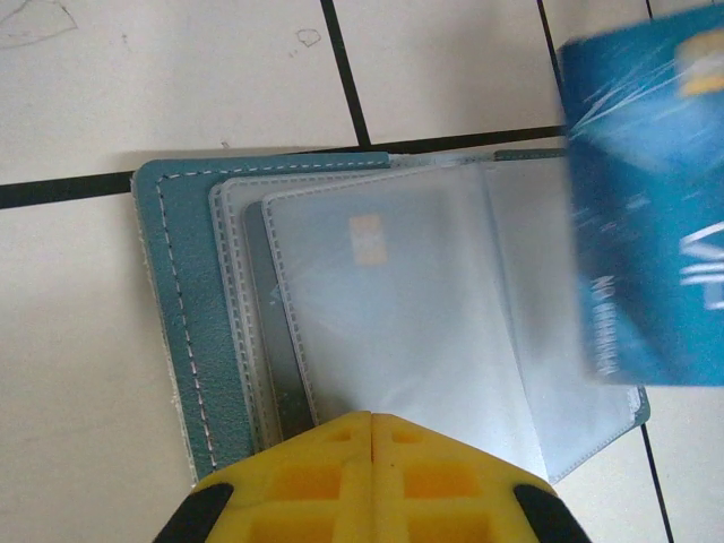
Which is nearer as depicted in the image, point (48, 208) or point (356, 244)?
point (48, 208)

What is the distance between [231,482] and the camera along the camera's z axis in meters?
0.065

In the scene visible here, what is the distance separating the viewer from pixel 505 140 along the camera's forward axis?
14.7 centimetres

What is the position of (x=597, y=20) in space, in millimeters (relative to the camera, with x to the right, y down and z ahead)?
(103, -110, 192)

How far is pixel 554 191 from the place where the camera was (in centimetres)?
14.5

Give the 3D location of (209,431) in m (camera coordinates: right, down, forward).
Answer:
(-0.027, 0.029, 0.081)

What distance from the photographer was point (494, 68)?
14.8 cm

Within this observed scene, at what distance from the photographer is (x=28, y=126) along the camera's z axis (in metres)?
0.076

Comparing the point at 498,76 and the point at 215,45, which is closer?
the point at 215,45

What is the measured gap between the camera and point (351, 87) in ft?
0.375

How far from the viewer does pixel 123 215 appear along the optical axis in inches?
3.23

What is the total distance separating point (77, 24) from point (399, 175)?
0.231 ft

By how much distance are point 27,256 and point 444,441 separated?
0.252ft

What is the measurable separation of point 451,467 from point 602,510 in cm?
12.1

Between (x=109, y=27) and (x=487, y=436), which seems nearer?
(x=109, y=27)

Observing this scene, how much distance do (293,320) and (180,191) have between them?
0.032 metres

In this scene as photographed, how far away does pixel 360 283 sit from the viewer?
98 mm

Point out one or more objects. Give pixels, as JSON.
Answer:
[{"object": "blue card", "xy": [651, 205]}]
